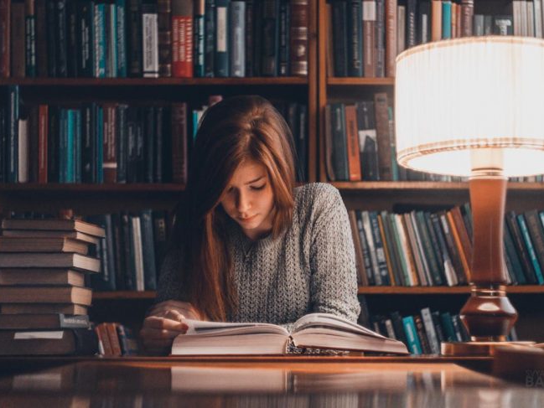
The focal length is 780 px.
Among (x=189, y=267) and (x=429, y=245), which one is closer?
(x=189, y=267)

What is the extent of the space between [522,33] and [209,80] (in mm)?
953

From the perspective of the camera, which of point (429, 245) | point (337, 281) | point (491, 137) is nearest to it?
point (491, 137)

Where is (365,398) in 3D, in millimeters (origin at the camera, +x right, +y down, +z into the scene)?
(63, 132, 529)

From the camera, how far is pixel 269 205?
1.76 metres

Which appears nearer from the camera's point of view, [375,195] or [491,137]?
[491,137]

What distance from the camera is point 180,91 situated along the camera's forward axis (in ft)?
8.14

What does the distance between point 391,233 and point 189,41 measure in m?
0.83

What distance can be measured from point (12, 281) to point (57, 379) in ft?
3.45

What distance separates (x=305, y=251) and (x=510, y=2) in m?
1.17

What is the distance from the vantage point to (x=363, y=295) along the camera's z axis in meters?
2.34

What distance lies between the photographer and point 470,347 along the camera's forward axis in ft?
4.15

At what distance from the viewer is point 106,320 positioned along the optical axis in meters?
2.54

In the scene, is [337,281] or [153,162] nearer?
[337,281]

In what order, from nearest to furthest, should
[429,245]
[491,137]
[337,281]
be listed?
[491,137] → [337,281] → [429,245]

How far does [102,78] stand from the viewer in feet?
7.73

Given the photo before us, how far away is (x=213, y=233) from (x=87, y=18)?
928 millimetres

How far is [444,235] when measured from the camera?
2298 mm

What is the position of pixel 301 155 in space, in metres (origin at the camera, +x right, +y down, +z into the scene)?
(0.09, -0.14, 2.31)

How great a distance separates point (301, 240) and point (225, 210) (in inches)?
7.8

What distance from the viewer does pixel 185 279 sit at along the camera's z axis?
5.77 feet

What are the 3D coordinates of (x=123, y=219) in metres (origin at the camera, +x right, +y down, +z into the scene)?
(-0.44, 0.05, 2.33)

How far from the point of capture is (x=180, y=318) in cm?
139
